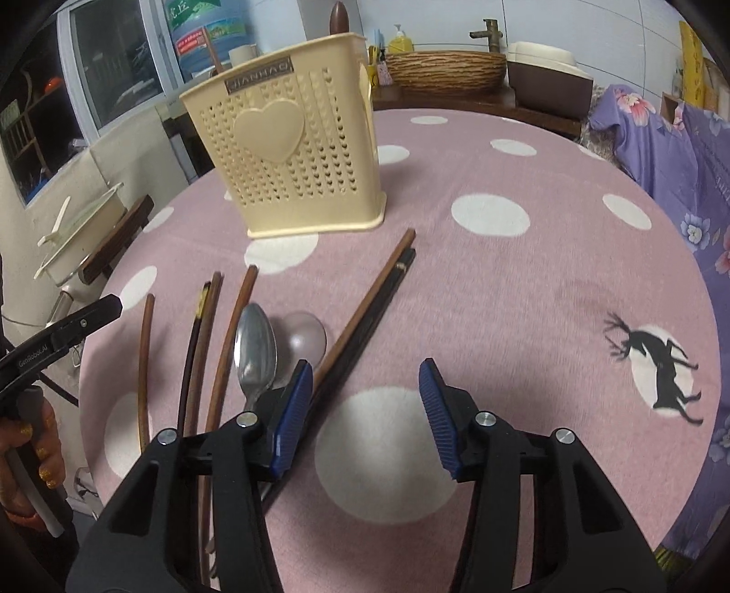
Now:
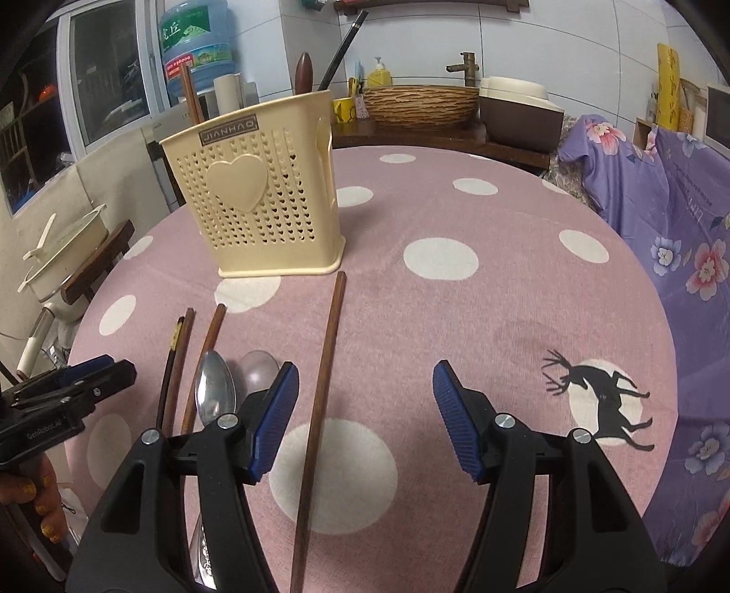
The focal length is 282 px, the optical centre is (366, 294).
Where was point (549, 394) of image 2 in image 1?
[613, 359]
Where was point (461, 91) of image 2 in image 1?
[487, 56]
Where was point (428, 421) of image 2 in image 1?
[496, 388]
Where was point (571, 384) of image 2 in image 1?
[632, 349]
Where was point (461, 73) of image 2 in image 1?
[485, 40]
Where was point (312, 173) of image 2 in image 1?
[354, 118]
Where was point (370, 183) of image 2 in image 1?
[405, 142]
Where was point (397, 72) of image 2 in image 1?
[418, 39]
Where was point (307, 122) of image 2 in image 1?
[347, 63]
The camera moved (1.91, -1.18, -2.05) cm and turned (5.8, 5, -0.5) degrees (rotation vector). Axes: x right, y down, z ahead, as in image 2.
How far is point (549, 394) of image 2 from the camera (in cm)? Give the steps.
In image 1: (613, 359)
Lens distortion: too large to triangulate
Depth by eye ≈ 14.4 cm
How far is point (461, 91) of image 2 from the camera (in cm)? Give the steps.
In image 1: (487, 56)
Lens distortion: too large to triangulate
Depth by eye ≈ 60.3 cm
